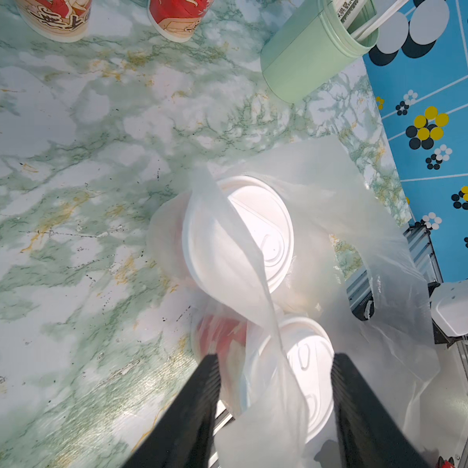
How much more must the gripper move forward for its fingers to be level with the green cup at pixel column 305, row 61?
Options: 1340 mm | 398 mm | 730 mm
398 mm
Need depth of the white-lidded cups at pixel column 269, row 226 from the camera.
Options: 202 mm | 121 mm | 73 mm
202 mm
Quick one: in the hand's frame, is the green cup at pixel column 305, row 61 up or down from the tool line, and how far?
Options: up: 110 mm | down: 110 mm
up: 110 mm
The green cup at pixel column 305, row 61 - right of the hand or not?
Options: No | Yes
Yes
